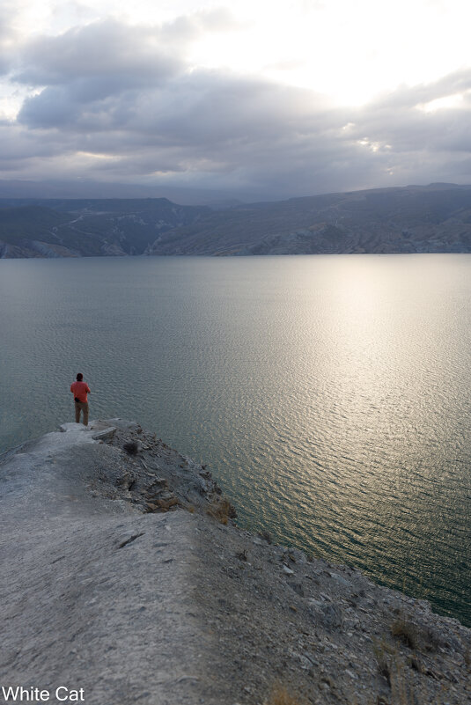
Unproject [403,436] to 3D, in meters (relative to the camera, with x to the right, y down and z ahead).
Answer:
(13.41, 6.67, 31.81)

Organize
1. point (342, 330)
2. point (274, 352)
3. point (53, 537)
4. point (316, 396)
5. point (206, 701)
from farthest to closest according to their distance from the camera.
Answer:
point (342, 330) → point (274, 352) → point (316, 396) → point (53, 537) → point (206, 701)

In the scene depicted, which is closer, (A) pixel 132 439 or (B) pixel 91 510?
(B) pixel 91 510

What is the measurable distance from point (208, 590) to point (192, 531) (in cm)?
281

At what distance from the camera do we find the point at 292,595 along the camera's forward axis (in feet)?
44.5

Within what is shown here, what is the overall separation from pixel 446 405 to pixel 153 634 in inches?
1397

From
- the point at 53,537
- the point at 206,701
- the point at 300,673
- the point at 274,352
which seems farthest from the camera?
the point at 274,352

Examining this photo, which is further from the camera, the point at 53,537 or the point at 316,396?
the point at 316,396

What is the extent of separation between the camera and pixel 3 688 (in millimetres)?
8555

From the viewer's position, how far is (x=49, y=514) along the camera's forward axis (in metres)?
16.7

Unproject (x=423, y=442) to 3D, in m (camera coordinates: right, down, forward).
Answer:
(14.47, 6.93, 30.77)

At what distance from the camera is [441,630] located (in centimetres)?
1474

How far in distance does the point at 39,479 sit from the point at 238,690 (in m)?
14.6

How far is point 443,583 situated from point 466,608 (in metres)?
1.43

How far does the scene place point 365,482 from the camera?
85.4 ft

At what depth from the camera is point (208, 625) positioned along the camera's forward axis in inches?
374

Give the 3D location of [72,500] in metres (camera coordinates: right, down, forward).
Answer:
(-7.39, 6.71, 18.09)

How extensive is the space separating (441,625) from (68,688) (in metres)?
13.8

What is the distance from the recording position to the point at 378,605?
15.5 metres

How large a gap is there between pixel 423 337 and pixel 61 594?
208 feet

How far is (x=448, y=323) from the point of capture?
72.0m

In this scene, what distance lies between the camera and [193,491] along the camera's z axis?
2317 centimetres

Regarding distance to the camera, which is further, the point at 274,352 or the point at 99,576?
the point at 274,352
